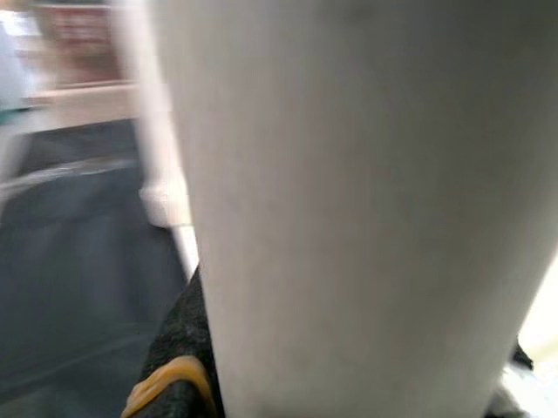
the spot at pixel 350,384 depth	60 mm
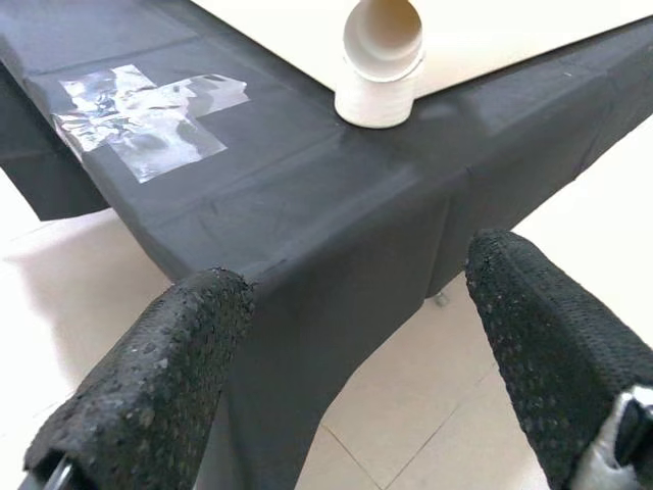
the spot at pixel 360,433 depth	809 mm
